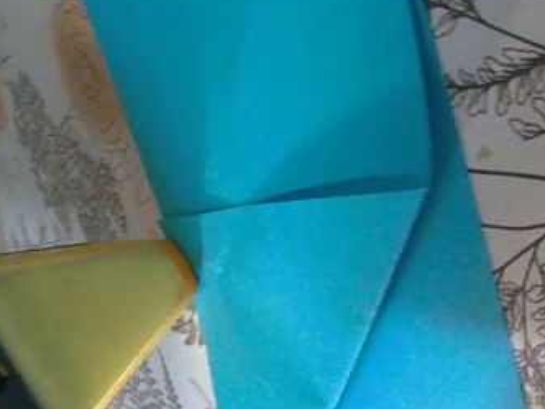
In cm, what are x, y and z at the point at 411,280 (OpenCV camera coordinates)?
(2.2, 1.2, 10.0)

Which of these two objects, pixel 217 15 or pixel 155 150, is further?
pixel 155 150

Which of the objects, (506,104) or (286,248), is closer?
(506,104)

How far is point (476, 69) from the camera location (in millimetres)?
78

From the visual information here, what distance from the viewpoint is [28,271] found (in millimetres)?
129

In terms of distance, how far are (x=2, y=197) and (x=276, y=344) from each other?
0.706ft

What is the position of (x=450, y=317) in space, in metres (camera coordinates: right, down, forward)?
(0.027, 0.017, 0.095)

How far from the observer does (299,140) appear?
0.367 ft

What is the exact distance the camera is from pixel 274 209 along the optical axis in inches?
4.89

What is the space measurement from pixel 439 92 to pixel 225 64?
5.1 centimetres

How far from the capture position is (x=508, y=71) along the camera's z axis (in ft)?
0.244

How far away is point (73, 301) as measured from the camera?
0.133 metres

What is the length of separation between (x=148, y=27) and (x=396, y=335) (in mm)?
84

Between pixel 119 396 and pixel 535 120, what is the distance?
0.773 ft

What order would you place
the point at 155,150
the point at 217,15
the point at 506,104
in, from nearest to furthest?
the point at 506,104
the point at 217,15
the point at 155,150

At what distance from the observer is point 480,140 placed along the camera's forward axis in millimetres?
81

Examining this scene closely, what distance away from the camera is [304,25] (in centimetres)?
10.2

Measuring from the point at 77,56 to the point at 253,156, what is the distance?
7.9 cm

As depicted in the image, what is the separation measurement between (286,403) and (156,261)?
4.3 cm

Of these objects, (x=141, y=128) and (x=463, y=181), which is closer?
(x=463, y=181)

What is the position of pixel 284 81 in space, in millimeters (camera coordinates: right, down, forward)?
(2, -21, 110)

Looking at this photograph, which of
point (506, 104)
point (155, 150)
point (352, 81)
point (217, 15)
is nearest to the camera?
point (506, 104)

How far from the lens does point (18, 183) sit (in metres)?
0.277
